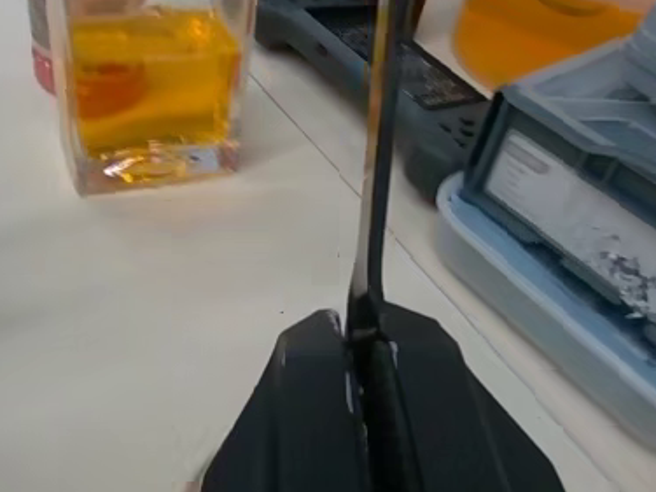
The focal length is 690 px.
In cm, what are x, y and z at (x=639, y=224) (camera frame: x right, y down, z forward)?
(12.8, -0.8, 29.1)

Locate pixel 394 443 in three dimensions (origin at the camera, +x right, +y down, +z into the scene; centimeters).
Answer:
(0.6, 1.9, 6.6)

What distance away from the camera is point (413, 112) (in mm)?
399

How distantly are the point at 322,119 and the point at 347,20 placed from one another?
77 mm

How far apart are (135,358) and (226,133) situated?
135mm

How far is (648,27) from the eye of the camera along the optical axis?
0.32 meters

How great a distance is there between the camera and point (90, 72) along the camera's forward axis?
312 mm

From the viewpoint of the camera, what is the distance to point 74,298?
1.000 ft

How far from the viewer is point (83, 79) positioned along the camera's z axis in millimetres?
312

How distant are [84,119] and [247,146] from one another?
0.11 meters

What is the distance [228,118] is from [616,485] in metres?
0.25

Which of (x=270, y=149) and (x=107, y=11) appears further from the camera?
(x=270, y=149)

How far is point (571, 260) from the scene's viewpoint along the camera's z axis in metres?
0.32

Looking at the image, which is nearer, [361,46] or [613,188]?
[613,188]

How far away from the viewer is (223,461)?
0.223 ft

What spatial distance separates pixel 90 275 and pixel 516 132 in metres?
0.21

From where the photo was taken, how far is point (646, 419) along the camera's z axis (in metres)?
0.29

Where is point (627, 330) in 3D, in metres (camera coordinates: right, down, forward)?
(0.131, 0.037, 0.306)

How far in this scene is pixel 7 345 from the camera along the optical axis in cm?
27.9

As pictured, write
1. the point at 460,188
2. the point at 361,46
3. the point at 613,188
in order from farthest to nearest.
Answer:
the point at 361,46 > the point at 460,188 > the point at 613,188

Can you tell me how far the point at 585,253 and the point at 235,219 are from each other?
0.567 feet

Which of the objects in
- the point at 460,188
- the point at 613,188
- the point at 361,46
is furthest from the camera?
the point at 361,46

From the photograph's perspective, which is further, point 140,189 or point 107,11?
point 140,189
